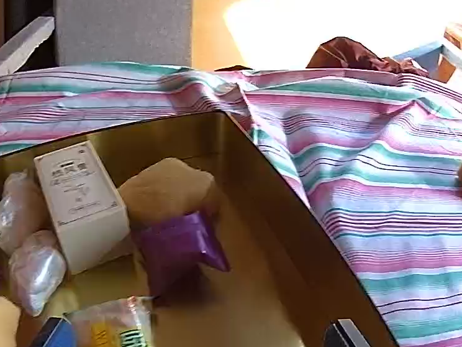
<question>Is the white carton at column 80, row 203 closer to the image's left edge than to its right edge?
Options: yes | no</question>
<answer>yes</answer>
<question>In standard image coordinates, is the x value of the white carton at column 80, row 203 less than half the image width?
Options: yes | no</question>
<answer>yes</answer>
